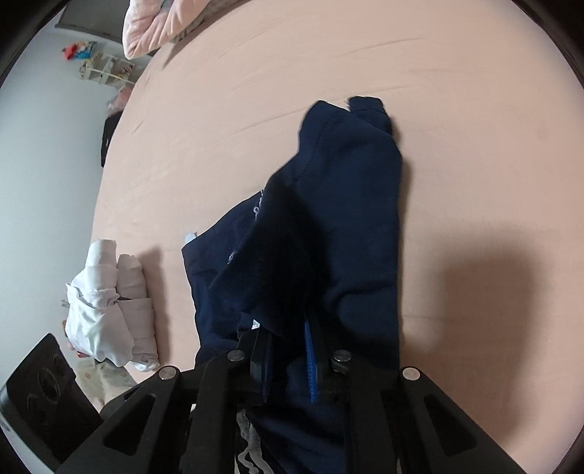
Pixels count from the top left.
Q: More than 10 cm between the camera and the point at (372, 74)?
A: Yes
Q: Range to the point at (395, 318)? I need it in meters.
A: About 0.114 m.
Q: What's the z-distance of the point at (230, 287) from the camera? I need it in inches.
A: Close to 4.2 in.
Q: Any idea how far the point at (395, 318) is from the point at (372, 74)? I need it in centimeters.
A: About 18.1 cm apart.
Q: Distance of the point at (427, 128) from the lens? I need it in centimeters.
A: Somewhere near 11.6 cm.
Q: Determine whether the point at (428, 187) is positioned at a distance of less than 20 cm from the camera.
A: Yes
